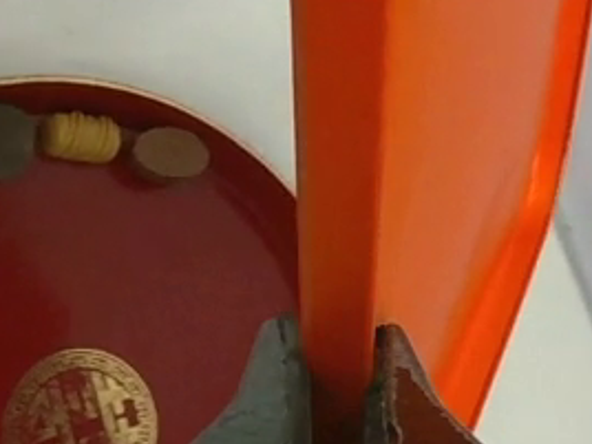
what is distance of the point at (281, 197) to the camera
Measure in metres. The depth is 0.476 m.
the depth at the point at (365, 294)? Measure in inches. That's 4.4 in.
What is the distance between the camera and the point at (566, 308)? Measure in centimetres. Looks like 64.0 cm.
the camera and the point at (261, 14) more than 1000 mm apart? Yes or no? No.
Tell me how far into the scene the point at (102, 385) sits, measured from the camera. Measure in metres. 0.427 m or so.
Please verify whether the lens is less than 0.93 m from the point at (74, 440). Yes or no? Yes.
